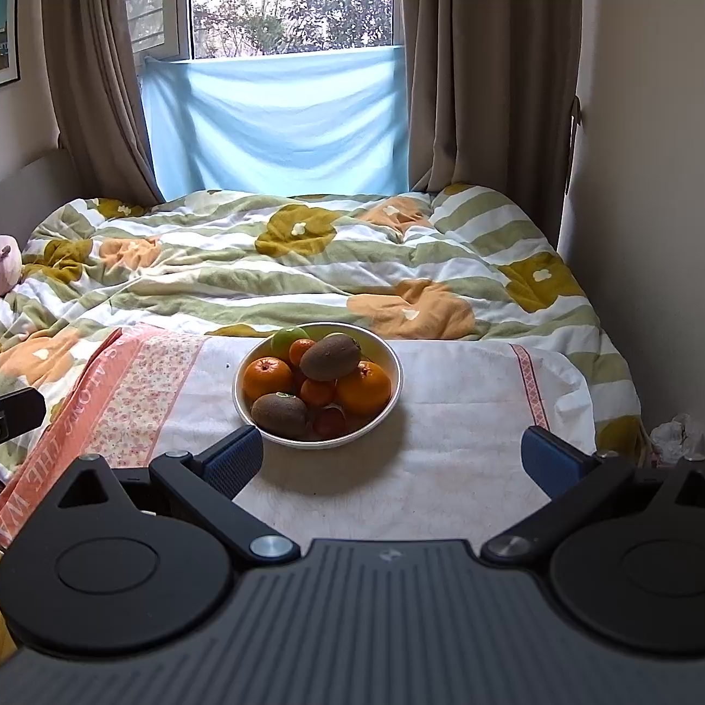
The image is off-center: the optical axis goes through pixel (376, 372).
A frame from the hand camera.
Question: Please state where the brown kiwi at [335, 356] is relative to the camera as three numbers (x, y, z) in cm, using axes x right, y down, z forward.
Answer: -5.4, 2.3, 42.0

